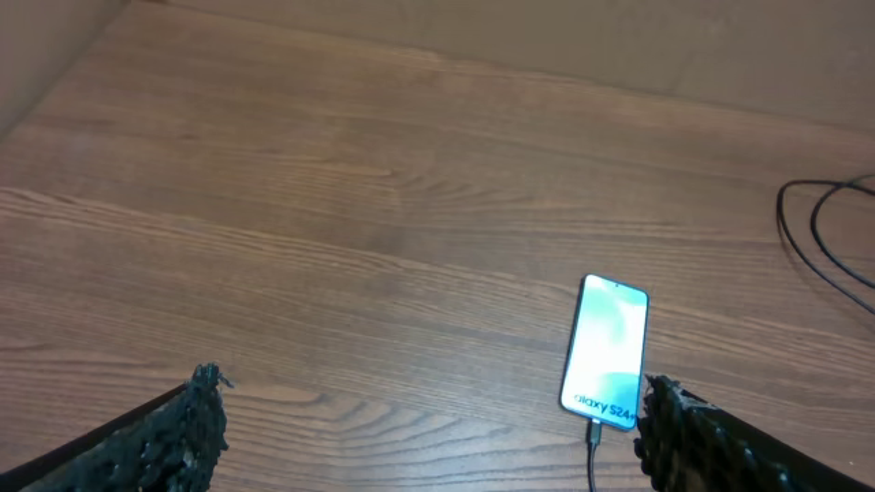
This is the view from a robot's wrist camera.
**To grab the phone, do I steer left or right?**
Right

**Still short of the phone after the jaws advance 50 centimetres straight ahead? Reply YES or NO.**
NO

